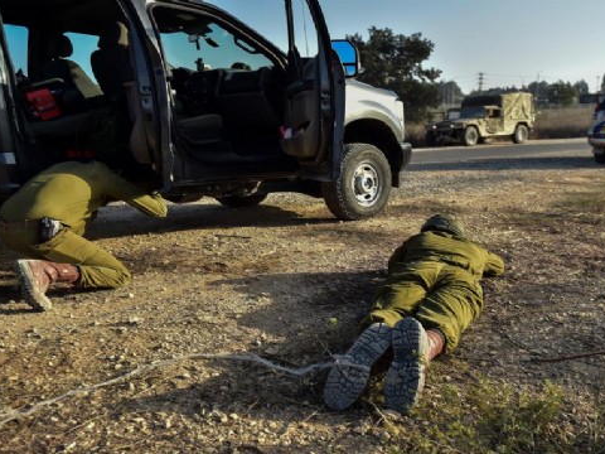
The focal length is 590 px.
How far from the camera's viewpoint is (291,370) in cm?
265

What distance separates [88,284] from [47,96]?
1.70 m

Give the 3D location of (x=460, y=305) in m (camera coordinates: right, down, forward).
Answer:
(0.78, 0.39, 2.87)

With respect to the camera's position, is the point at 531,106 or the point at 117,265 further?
the point at 531,106

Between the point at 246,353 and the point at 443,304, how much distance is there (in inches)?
38.5

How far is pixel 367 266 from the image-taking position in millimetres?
4357

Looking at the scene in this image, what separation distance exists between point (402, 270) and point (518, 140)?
24905 mm

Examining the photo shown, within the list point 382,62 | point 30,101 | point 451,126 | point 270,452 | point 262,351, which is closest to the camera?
point 270,452

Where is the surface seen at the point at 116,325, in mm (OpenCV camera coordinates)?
(-1011, 539, 3286)

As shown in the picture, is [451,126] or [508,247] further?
[451,126]

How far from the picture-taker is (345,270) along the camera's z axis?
4.28 meters

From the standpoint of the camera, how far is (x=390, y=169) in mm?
6321

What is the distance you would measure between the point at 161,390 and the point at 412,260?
5.02ft

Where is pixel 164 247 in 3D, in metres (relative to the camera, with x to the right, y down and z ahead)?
(-1.20, 0.18, 5.25)

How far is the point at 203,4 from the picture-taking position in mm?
5122

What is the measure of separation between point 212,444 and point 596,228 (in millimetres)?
4679

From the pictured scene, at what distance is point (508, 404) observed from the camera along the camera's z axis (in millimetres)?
2307

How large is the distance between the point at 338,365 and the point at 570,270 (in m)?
2.49

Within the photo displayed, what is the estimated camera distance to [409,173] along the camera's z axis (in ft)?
38.5

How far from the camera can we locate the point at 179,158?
4848 millimetres

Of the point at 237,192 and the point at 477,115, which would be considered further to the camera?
the point at 477,115

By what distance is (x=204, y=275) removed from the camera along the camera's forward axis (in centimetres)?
431

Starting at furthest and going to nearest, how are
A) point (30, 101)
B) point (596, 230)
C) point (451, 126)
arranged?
point (451, 126) > point (596, 230) > point (30, 101)
